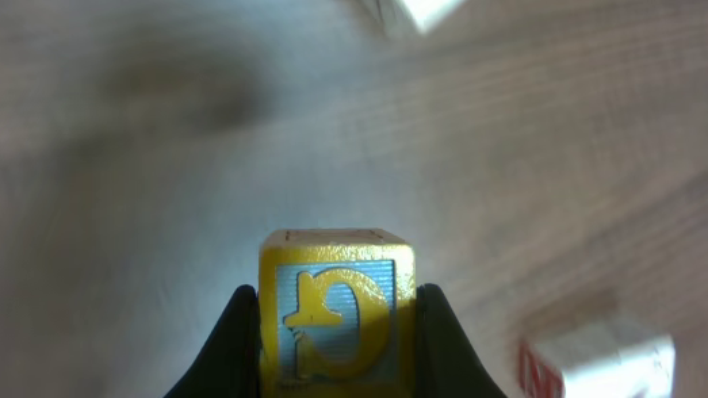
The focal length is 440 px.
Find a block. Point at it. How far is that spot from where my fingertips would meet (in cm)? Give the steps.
Where the fingertips would meet: pixel (325, 310), depth ≈ 9.5 cm
Block: pixel (336, 274), depth ≈ 7.5 cm
Ahead = object depth - fingertip depth = 7.5 - 9.5 = -2.0 cm
Right of the fingertips ≈ 0.2 cm
Down from the fingertips ≈ -1.3 cm
Total distance = √(ahead² + right² + down²) = √((-2.0)² + 0.2² + (-1.3)²) = 2.4 cm
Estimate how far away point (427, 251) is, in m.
0.191
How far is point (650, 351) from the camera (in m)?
0.204
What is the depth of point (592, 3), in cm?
18.3
